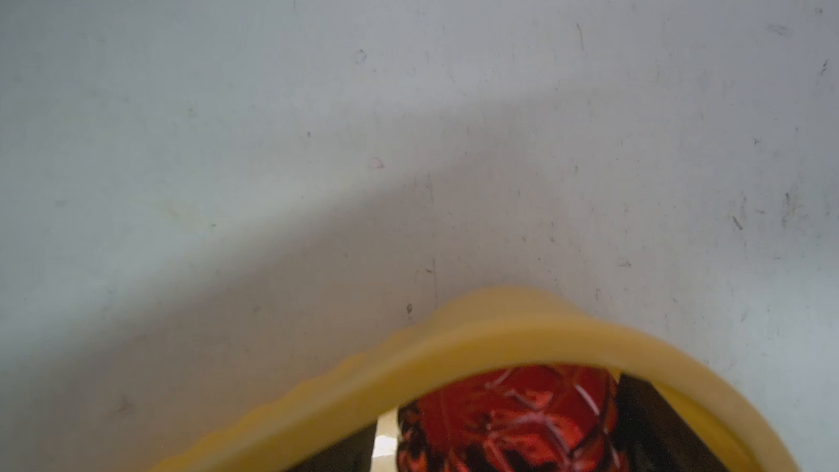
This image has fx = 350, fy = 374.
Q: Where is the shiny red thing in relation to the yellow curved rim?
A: The shiny red thing is just inside the yellow curved rim.
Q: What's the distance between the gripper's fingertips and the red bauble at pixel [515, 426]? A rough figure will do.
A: approx. 2 cm
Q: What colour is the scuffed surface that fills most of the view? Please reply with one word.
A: White
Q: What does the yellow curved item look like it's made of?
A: It seems to be made of plastic.
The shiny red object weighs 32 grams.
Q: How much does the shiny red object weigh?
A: 32 grams
